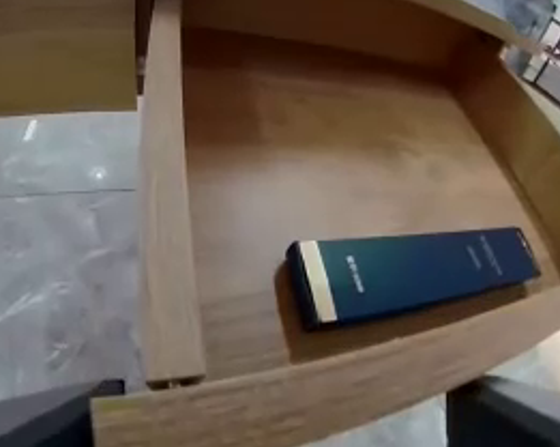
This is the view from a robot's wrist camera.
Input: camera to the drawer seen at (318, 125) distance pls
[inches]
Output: 9 inches
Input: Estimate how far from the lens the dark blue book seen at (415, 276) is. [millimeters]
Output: 156 millimeters
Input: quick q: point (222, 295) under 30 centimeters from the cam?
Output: Yes
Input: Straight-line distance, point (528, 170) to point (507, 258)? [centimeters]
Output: 14 centimeters
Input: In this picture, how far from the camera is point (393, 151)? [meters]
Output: 0.24 meters
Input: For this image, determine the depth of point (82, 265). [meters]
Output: 0.46 meters
